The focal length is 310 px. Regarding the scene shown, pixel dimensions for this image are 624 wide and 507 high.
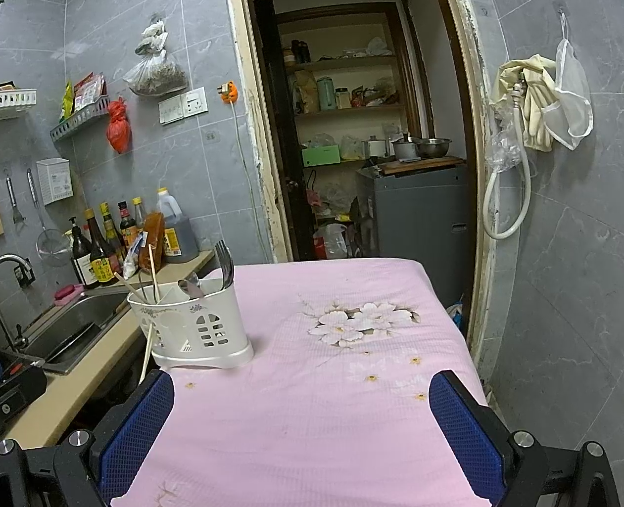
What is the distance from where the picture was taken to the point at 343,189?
213.4 cm

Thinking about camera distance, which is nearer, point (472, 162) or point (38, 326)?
point (38, 326)

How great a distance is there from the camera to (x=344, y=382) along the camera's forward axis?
1.206 feet

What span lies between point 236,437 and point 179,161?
87.0 cm

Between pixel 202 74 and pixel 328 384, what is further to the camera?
pixel 202 74

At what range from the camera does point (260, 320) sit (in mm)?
551

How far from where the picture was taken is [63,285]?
2.685 ft

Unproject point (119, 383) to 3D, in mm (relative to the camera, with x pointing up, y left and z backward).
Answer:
(-252, 389, -481)

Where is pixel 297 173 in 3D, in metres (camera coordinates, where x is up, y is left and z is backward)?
(0.467, 0.083, -1.728)

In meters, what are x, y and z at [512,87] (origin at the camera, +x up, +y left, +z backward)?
(0.472, -0.549, -0.606)

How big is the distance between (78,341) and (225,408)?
47.9 centimetres

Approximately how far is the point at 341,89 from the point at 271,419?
7.110 ft

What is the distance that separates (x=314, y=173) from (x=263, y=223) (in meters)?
1.272

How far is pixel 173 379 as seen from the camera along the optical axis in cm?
41.4

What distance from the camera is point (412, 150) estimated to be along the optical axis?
1429 mm

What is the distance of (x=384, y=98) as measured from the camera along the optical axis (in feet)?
6.362

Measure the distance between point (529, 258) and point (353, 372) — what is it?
80.1cm

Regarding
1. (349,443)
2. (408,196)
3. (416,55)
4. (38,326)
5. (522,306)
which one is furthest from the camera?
(416,55)

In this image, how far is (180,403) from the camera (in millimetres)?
359

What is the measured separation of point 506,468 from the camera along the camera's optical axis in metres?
0.051

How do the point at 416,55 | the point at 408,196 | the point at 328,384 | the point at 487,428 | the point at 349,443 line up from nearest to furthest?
the point at 487,428
the point at 349,443
the point at 328,384
the point at 408,196
the point at 416,55

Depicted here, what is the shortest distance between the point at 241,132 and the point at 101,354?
72.1 cm

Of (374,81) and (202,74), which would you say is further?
(374,81)
